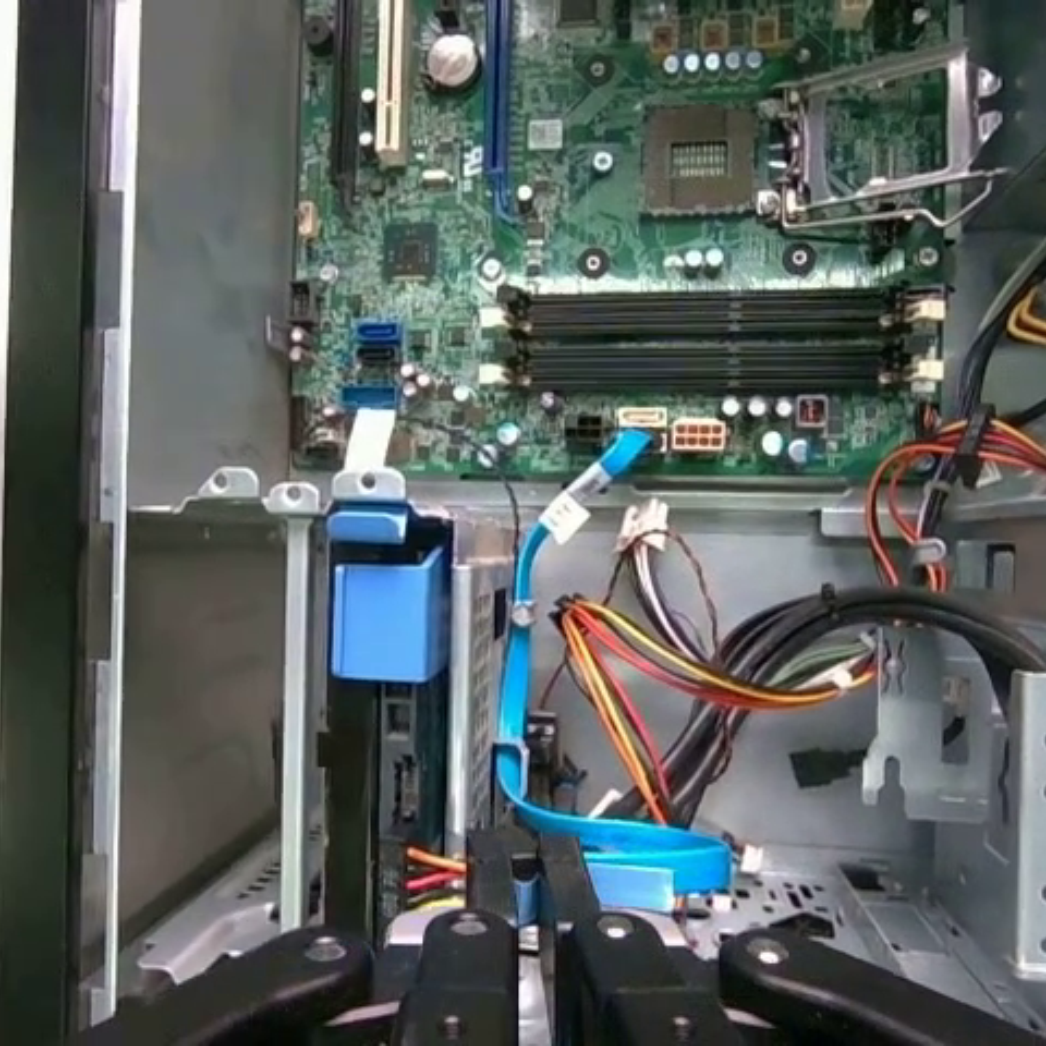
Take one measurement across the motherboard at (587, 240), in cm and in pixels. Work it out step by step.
True span ≈ 24.4 cm
Opposite edges: (297, 240), (944, 240)
Span in pixels = 944 - 297 = 647 px
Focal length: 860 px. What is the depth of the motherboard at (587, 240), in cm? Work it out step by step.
Depth = focal length · true span / span in pixels = 860 · 24.4 / 647 = 32.4 cm
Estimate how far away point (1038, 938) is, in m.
0.167
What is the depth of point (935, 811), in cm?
26.5
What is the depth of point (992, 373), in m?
0.311
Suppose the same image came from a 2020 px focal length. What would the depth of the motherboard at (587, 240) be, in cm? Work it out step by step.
Depth = focal length · true span / span in pixels = 2020 · 24.4 / 647 = 76.2 cm
